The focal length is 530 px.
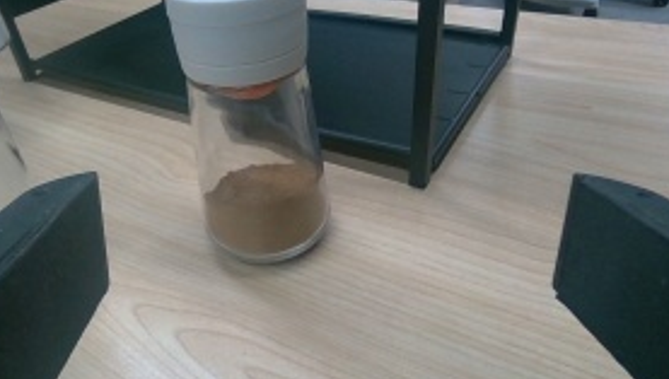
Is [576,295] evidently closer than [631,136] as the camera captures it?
Yes

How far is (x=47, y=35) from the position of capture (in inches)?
24.08

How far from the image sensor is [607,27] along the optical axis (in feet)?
1.716

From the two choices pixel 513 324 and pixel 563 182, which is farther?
pixel 563 182

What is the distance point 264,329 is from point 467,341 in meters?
0.091

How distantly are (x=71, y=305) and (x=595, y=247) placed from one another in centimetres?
8.8

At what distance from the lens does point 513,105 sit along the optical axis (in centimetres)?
41.1

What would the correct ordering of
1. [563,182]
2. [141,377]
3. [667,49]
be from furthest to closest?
[667,49] > [563,182] > [141,377]

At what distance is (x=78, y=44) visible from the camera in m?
0.530

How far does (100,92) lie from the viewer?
18.34 inches

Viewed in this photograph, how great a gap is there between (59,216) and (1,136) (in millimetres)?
169

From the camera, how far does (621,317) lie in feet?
0.298

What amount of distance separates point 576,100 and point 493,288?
213mm

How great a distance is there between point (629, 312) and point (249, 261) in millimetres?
212

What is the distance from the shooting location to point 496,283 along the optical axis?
26.8cm

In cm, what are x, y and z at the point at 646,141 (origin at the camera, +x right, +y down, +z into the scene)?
(20.3, -3.2, 36.2)

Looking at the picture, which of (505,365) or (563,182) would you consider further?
(563,182)

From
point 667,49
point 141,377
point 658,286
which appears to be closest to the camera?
point 658,286

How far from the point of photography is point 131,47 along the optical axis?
514mm

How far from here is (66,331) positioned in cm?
7.9

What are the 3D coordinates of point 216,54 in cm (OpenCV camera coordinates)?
(-4.9, -5.6, 21.0)

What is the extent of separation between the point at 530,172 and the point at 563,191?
0.025 metres

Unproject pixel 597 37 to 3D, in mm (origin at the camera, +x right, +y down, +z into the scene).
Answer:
(244, -143, 506)
